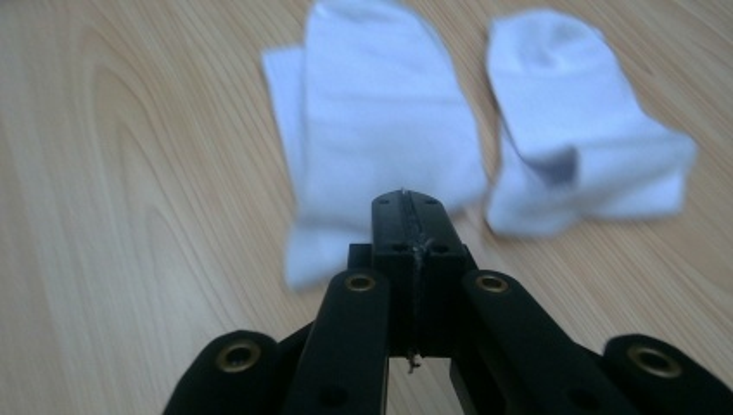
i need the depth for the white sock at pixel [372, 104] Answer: around 19.1 cm
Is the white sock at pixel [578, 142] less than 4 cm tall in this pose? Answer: yes
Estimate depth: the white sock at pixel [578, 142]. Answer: around 19.3 cm
